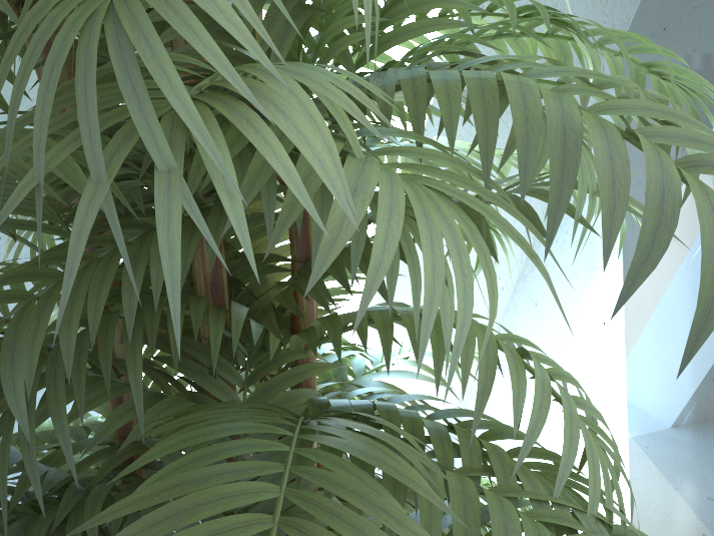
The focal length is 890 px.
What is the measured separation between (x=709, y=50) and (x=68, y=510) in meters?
1.51

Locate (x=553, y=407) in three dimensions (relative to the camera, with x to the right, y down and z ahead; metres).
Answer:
(0.52, 0.37, 2.35)

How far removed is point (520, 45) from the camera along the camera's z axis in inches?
32.5

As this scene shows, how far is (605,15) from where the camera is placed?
6.14ft

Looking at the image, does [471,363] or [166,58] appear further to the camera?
[471,363]

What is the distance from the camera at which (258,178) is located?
0.43 m

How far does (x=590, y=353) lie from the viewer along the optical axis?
2.18 metres

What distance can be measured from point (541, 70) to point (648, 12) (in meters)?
1.52

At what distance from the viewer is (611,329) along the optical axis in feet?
6.87

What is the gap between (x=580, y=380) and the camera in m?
2.23

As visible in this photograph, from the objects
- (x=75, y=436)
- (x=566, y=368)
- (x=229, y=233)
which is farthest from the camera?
(x=566, y=368)

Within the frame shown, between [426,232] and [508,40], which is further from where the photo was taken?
[508,40]

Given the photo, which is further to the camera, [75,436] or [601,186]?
[75,436]

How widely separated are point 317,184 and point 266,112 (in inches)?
2.7

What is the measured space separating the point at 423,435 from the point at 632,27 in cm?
153

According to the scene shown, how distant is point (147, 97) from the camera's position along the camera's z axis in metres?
0.32

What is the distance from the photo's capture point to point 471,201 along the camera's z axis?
431mm

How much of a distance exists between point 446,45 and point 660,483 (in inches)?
61.9

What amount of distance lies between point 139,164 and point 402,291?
5.44 ft

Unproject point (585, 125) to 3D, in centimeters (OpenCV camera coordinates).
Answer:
(16, -10, 60)

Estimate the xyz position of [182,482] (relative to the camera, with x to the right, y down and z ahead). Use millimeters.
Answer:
(-84, 104, 440)

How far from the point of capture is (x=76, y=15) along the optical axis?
1.11 feet

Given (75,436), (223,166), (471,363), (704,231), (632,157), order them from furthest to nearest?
(632,157) > (75,436) > (471,363) > (704,231) > (223,166)
